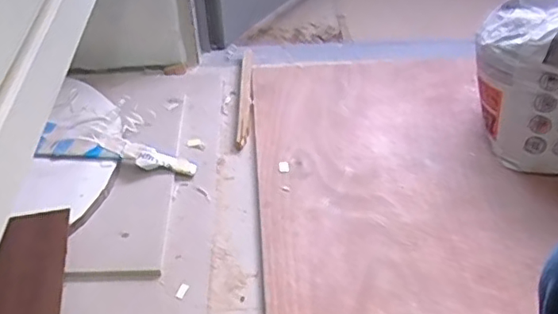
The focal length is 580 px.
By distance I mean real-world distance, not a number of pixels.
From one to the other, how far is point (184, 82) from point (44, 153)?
0.35 m

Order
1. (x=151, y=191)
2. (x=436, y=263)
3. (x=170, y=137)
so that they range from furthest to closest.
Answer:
1. (x=170, y=137)
2. (x=151, y=191)
3. (x=436, y=263)

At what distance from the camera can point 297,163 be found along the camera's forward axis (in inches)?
39.94

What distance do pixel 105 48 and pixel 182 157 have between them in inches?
13.53

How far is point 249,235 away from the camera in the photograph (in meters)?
0.91

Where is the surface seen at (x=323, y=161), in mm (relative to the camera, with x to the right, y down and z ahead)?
(79, 8, 1024)

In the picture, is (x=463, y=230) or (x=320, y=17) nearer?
(x=463, y=230)

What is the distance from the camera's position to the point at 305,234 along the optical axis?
90.5cm

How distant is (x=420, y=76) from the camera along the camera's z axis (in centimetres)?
121.5

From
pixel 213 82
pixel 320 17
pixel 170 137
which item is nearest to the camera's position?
pixel 170 137

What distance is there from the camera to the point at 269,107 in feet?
3.79

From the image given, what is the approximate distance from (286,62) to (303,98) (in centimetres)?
16.6

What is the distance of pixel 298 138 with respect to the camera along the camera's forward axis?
3.483ft

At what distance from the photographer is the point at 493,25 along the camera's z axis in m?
0.99

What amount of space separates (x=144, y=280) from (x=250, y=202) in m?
0.22

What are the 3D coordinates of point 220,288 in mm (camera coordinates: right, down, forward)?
(-85, 190, 842)

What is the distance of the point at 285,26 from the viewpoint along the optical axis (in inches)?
60.97

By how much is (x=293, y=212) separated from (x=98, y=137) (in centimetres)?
36.3

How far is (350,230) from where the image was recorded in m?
0.90

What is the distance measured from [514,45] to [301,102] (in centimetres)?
42.2

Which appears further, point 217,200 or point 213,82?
point 213,82

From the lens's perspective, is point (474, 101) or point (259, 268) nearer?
point (259, 268)

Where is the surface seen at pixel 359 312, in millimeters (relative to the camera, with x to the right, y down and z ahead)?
(109, 210, 784)
